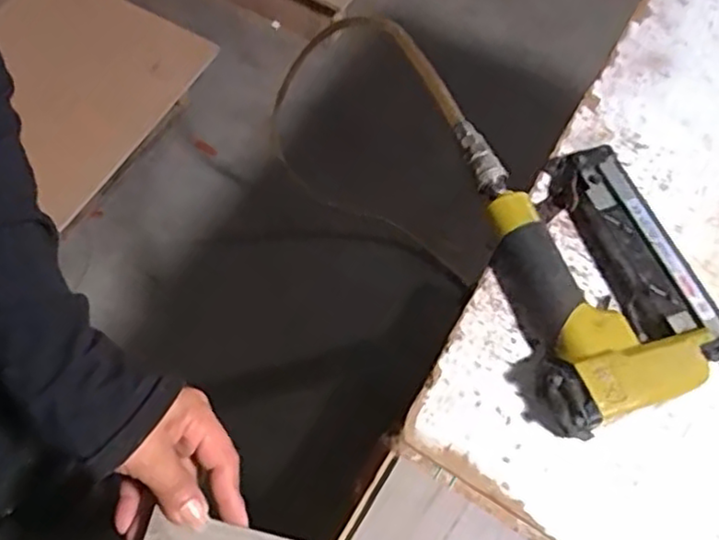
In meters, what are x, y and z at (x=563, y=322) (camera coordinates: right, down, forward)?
(0.136, 0.035, 0.472)

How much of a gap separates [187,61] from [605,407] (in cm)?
113.5

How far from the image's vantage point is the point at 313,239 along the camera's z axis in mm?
1396

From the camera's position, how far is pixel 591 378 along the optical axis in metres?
0.446

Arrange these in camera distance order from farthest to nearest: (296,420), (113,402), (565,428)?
(296,420) > (565,428) > (113,402)

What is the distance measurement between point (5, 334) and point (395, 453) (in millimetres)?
246

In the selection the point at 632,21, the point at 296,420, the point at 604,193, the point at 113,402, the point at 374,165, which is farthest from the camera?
the point at 374,165

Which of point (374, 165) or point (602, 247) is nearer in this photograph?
point (602, 247)

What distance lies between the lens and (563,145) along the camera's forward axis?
57.3 cm

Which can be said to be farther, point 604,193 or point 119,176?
point 119,176

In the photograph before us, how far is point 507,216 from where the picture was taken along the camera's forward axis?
0.506 meters

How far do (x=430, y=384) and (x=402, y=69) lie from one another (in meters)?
1.108

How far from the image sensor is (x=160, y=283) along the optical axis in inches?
53.76

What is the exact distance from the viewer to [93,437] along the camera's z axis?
0.369 metres

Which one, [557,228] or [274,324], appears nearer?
[557,228]

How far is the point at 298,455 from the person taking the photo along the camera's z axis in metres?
1.337

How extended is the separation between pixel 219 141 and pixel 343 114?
310 millimetres

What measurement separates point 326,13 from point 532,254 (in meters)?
1.159

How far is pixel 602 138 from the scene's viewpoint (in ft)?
1.876

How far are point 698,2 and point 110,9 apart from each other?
1.088 meters

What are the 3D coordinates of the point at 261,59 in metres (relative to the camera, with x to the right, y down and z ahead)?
(-0.228, -0.491, 1.601)

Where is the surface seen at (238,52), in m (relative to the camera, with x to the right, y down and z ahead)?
(-0.283, -0.508, 1.606)

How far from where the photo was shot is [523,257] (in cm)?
49.9
